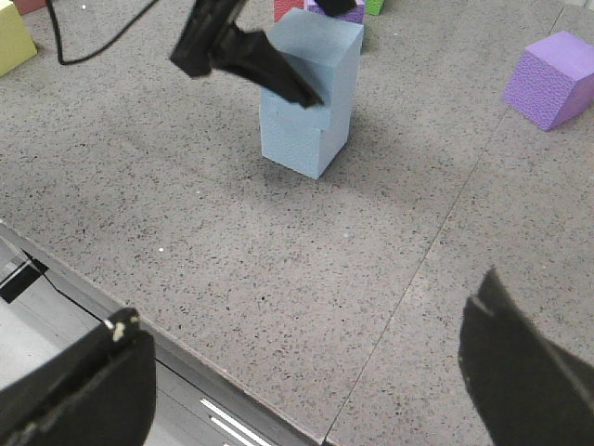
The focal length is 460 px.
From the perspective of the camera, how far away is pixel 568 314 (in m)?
0.333

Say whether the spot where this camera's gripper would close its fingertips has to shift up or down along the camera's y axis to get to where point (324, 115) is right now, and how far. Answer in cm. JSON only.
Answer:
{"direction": "up", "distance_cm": 10.6}

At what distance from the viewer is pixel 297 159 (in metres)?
0.404

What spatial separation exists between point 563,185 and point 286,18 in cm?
28.2

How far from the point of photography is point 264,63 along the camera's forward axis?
305 mm

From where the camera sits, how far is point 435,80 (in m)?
0.503

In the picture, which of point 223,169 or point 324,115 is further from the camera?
point 223,169

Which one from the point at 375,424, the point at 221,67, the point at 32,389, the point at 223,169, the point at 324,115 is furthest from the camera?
the point at 223,169

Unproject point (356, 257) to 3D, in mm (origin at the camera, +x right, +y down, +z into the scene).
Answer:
(49, 36, 360)

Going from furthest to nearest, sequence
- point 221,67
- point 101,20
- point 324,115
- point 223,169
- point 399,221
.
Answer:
point 101,20 > point 223,169 > point 399,221 > point 324,115 > point 221,67

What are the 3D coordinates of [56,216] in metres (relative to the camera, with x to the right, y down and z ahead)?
(-0.196, 0.004, 0.380)

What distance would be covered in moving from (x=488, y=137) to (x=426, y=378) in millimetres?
255

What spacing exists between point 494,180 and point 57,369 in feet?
1.316

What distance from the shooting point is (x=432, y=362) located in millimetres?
310

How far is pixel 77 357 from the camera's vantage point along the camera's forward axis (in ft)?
0.288

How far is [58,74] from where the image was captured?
0.497 meters

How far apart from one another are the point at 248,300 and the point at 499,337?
0.256m

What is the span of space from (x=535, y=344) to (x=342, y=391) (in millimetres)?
228

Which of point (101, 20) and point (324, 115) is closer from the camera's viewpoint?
point (324, 115)

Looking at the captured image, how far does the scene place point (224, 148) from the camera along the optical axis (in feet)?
1.420

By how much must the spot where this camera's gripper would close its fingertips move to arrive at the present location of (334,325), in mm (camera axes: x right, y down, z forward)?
(26, 49, 208)

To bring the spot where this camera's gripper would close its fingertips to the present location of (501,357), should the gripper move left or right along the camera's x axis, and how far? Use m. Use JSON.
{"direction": "right", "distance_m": 0.039}

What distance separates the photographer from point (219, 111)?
465mm

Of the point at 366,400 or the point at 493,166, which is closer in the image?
the point at 366,400

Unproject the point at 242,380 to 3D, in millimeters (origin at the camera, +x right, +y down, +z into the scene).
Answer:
(-34, 110, 301)

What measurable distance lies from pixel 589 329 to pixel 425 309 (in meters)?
0.115

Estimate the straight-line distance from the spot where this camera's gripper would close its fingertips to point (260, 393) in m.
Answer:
0.200
